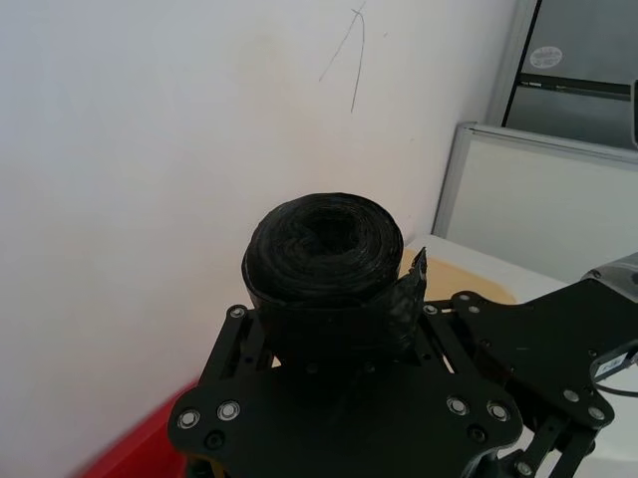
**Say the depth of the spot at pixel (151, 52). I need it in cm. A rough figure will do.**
25 cm.

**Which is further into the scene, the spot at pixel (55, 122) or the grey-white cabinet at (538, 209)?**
The grey-white cabinet at (538, 209).

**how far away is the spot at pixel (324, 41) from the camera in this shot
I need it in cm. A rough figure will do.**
37 cm.

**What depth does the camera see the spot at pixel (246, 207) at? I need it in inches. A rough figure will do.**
15 in.

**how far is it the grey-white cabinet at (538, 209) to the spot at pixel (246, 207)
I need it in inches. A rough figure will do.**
26 in.

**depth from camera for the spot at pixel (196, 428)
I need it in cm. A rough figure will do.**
11 cm.

